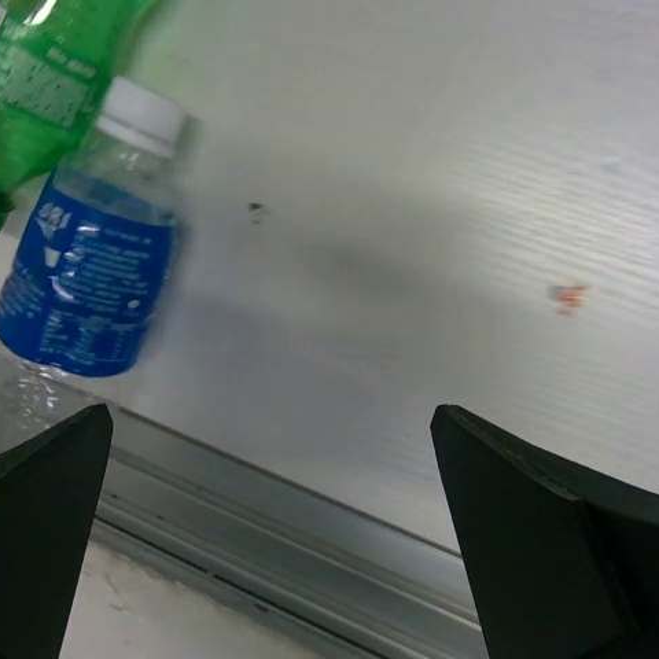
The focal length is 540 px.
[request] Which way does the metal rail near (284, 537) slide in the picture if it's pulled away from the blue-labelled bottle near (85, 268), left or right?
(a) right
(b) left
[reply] (a)
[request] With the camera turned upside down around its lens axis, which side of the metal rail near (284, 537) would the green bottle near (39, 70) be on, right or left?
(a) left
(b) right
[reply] (b)
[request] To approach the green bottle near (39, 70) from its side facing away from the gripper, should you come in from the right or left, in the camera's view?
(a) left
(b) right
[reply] (a)
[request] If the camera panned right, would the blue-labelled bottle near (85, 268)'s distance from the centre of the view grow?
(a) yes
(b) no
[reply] (a)
